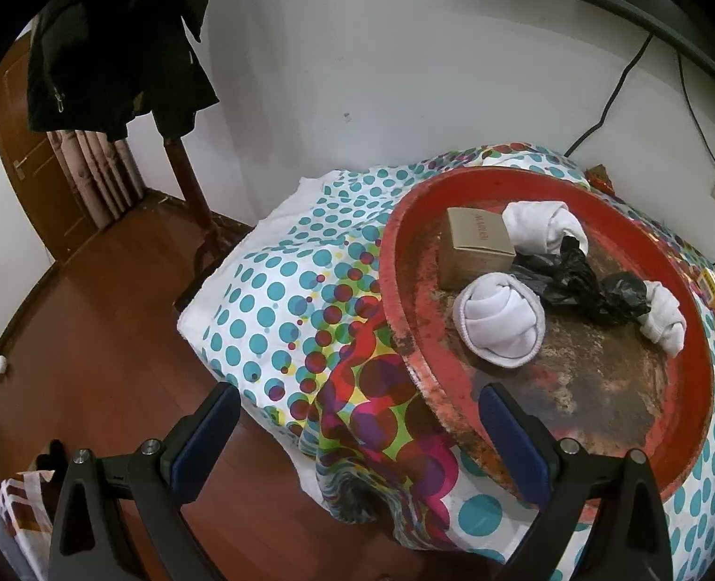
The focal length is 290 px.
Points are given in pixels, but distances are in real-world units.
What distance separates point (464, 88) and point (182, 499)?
22.37 inches

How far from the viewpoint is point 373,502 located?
0.545m

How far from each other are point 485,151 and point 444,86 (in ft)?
0.548

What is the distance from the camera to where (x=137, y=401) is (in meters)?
0.771

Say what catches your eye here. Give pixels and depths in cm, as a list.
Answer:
- small cardboard box (478, 249): 17.0 cm
- red tray (407, 283): 20.3 cm
- crumpled black plastic bag (575, 278): 15.0 cm

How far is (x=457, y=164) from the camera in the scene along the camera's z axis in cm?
42.4

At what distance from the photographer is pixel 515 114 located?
360 millimetres

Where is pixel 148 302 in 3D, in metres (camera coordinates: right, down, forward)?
(-0.952, 0.044, 1.069)

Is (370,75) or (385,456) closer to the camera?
(385,456)

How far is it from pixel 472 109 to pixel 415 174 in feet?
0.572

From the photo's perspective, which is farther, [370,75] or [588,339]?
[370,75]

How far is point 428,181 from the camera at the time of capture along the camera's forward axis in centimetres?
23.4

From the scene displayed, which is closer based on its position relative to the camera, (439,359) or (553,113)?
(439,359)

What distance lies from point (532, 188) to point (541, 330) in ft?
0.696

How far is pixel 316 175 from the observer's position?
2.407ft

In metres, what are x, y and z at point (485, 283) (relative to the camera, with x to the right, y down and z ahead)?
(0.069, -0.004, 0.145)

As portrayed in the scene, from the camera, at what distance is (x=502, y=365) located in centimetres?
14.6

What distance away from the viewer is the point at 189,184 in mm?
737
